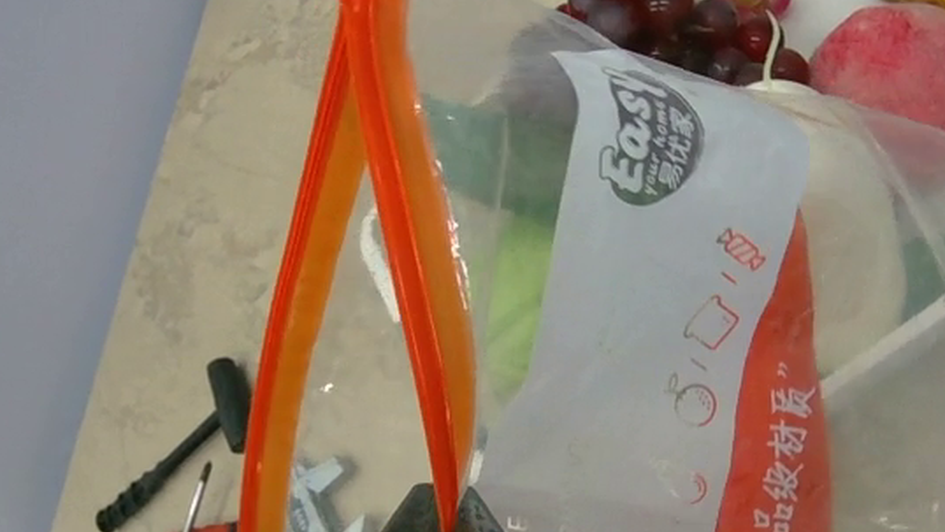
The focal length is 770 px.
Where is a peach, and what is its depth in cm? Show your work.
Pixel: (912, 55)
Edges: (897, 115), (935, 7)
Apparent span = √((935 − 897)² + (115 − 7)²) = 114 px
Real span ≈ 4.3 cm
Depth = focal length × real span / apparent span = 770 × 4.3 / 114 = 29.0 cm
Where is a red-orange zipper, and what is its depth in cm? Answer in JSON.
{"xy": [403, 213], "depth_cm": 11.8}
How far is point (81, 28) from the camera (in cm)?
65.9
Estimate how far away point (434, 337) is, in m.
0.118
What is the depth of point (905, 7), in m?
0.277
